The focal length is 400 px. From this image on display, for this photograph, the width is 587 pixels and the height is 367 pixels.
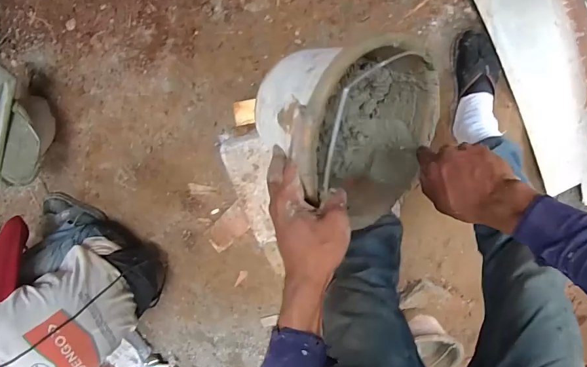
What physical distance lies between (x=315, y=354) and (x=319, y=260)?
9.5 cm

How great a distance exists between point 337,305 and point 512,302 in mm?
256

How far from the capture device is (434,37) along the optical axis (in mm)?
829

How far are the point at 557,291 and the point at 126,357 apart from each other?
5.087ft

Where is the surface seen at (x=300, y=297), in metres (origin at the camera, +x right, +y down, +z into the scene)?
(0.004, 0.107, 0.372)

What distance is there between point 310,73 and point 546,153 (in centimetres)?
78.0

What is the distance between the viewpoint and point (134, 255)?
43.28 inches

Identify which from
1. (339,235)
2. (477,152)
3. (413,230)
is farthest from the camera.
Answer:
(413,230)

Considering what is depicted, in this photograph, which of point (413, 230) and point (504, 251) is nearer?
point (504, 251)

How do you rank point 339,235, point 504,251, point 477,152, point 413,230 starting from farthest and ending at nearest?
point 413,230, point 504,251, point 477,152, point 339,235

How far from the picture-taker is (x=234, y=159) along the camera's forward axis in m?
1.005

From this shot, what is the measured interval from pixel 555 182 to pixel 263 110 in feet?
2.871

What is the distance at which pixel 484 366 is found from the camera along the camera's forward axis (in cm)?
46.9

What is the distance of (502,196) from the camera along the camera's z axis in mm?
385

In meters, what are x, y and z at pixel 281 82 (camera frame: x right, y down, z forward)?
(-0.018, -0.120, 0.475)

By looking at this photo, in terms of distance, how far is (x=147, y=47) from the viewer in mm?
914

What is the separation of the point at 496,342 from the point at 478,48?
0.613 m

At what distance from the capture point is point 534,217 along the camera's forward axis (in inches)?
13.77

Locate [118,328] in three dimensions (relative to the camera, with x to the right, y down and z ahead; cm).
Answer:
(-52.0, 38.4, 101.5)

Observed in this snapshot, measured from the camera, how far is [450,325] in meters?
1.206

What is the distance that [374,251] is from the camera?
2.464ft

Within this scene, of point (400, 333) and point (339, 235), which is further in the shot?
point (400, 333)
